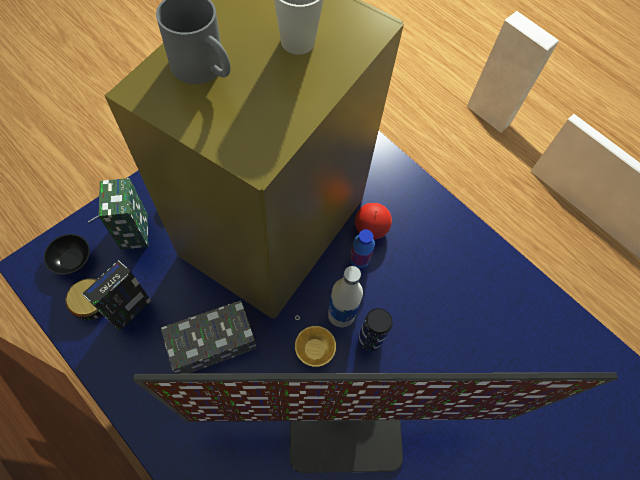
the bowl at 315,346 observed depth (cm): 114.3
the spot at pixel 151,30 depth beyond the box at 117,295 (cm): 147.0
far object the spot at pixel 388,418 vs the spot at pixel 626,240: spot at pixel 626,240
dist the bowl at 315,346 to the box at 117,295 (cm): 41.0
shallower of the spot at pixel 528,289 and the spot at pixel 333,290: spot at pixel 333,290
